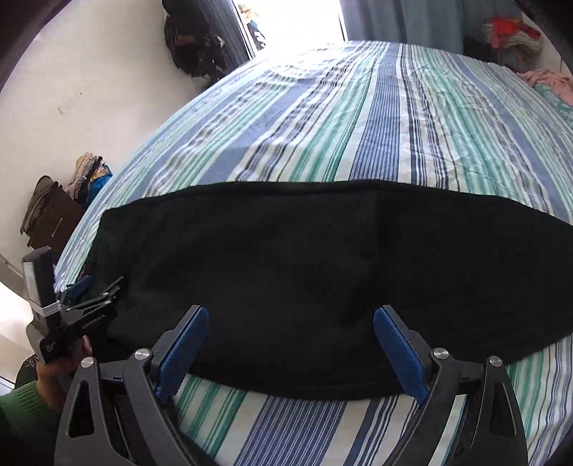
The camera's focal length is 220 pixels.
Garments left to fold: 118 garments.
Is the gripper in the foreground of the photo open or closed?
The gripper is open.

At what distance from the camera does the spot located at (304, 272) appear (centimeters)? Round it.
16 centimetres

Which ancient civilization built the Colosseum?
The ancient Romans

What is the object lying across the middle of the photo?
It is a piece of black fabric that appears to be a garment.

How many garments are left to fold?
118 garments

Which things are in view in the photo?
In view are a striped sheet, a black piece of fabric, dark gripper fingers, part of a person's hand with a green sleeve holding a dark device, and some cloth items in the background.

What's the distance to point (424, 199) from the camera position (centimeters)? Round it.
17 centimetres

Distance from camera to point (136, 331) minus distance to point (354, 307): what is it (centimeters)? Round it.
3 centimetres

